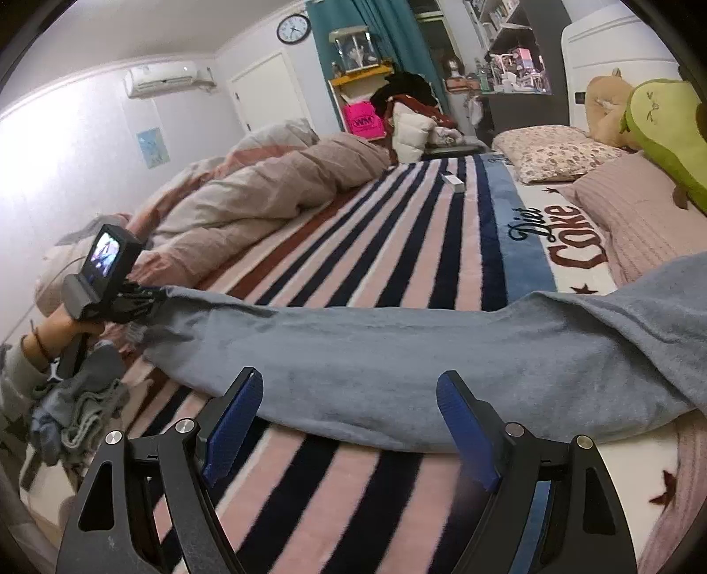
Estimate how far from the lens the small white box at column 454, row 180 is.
62.7 centimeters
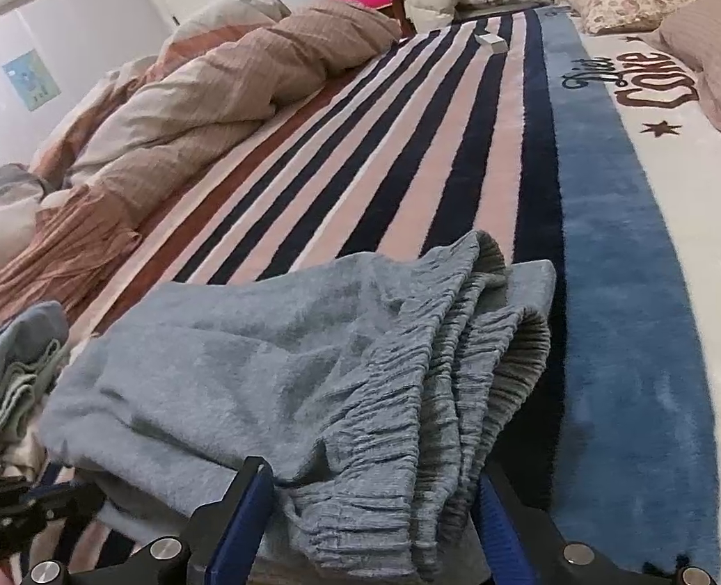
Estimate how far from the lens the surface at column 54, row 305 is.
38.6 centimeters
